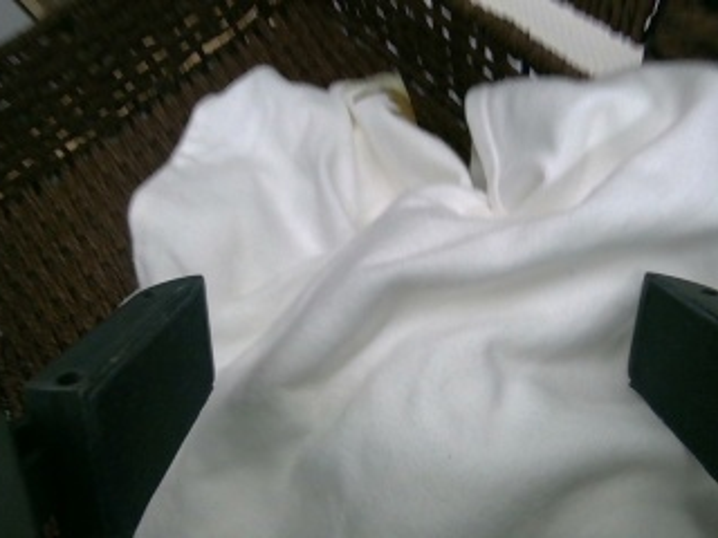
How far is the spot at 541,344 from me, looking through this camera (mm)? The depth is 91 millimetres.
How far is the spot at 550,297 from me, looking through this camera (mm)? The depth is 91 millimetres.
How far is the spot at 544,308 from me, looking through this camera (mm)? The depth is 91 millimetres.
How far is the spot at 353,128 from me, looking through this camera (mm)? The depth is 201 millimetres.
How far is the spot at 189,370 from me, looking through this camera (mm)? The depth is 88 millimetres.
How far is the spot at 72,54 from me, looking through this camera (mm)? The depth is 249 millimetres.
